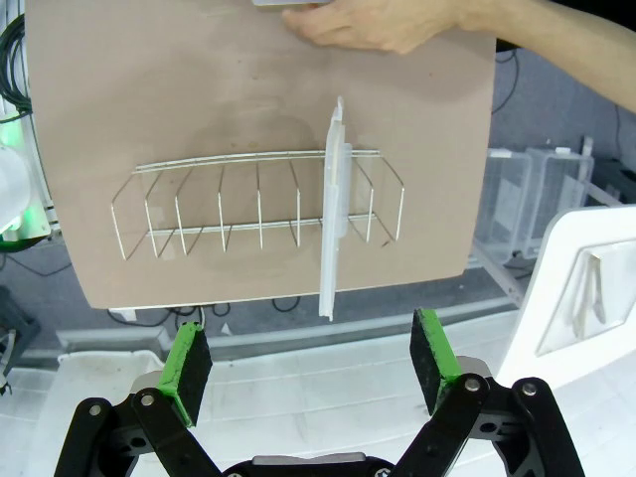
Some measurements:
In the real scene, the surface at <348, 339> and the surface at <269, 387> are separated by 1.5 feet, point to point.
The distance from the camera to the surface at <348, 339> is 5.8 feet.
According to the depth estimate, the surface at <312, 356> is 5.5 feet from the camera.
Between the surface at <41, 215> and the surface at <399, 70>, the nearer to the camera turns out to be the surface at <399, 70>.
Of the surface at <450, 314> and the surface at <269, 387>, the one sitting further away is the surface at <450, 314>.
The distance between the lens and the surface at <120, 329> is 5.4 feet.
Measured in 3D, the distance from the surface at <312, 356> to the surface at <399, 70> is 4.9 feet.
